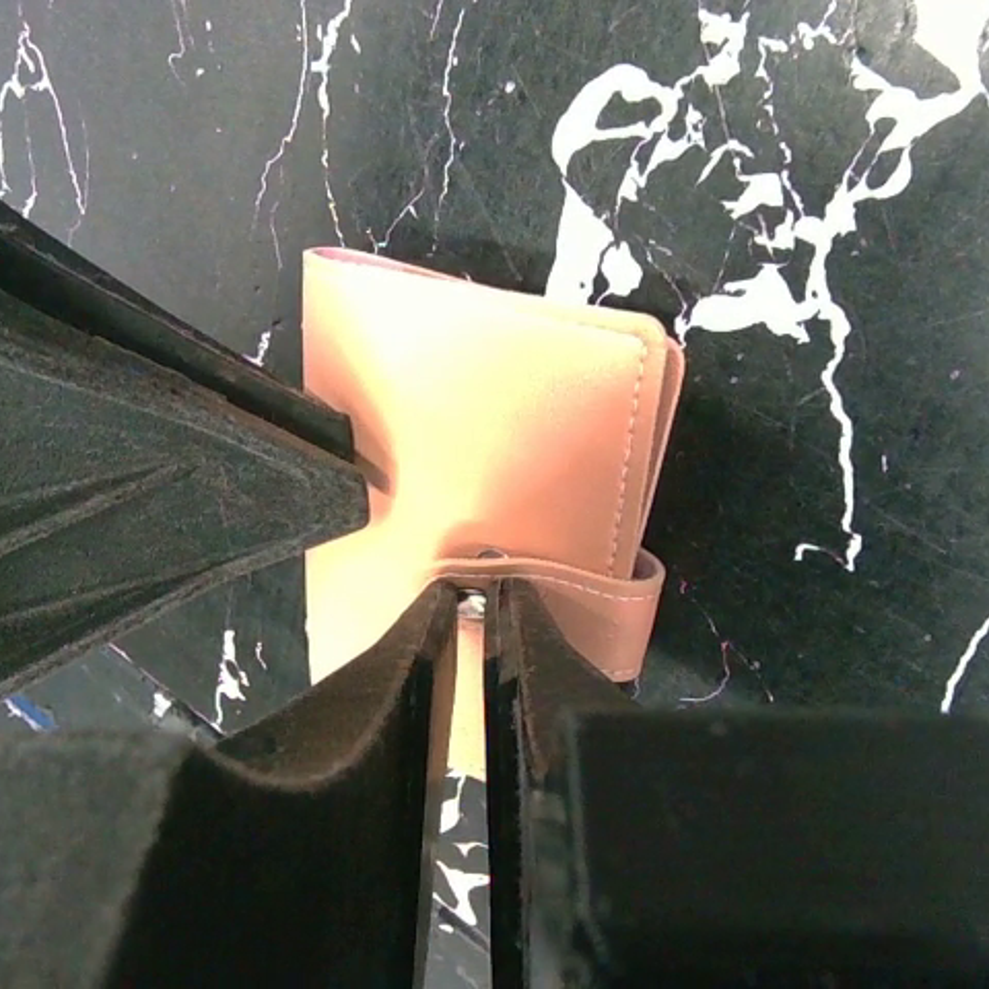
1. I want to know the distance between the gripper fingertips and the reddish-brown leather-look folding card holder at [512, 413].
3.4 centimeters
